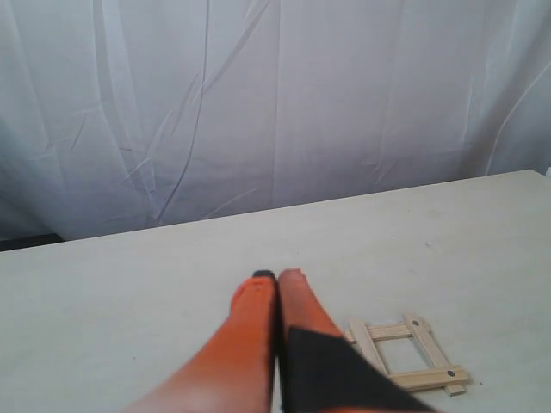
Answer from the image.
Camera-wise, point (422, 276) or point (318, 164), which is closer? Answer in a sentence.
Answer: Point (422, 276) is closest.
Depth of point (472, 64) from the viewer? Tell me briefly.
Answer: Around 0.908 m.
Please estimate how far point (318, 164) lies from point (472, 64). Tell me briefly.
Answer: Somewhere around 0.386 m.
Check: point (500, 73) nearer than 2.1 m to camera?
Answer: Yes
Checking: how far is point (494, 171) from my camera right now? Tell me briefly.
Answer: 1.122 m or so.
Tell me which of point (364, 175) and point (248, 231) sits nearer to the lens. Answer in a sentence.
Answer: It's point (248, 231).
